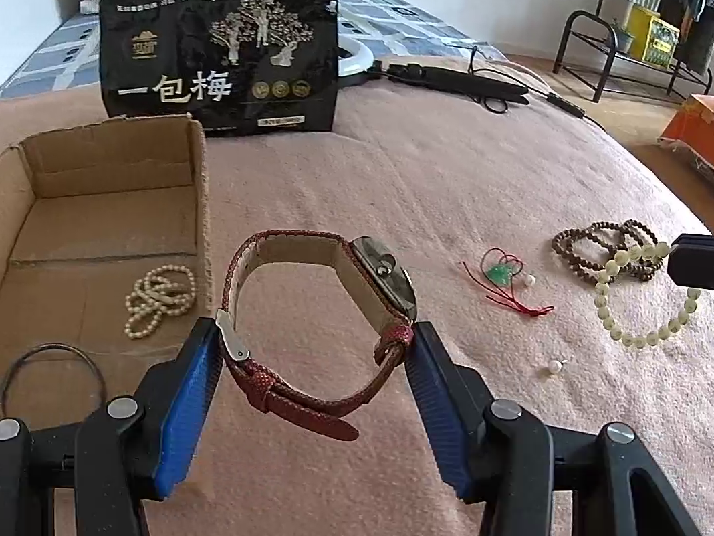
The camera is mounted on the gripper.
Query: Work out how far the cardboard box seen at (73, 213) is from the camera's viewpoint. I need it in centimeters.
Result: 29.8 cm
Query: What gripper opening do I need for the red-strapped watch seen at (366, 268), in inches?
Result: 2.2 in
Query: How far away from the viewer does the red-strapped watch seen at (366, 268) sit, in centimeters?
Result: 12.1 cm
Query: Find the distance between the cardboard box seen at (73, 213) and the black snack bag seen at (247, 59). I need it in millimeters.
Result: 215 mm
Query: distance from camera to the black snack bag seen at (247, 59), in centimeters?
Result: 37.5 cm
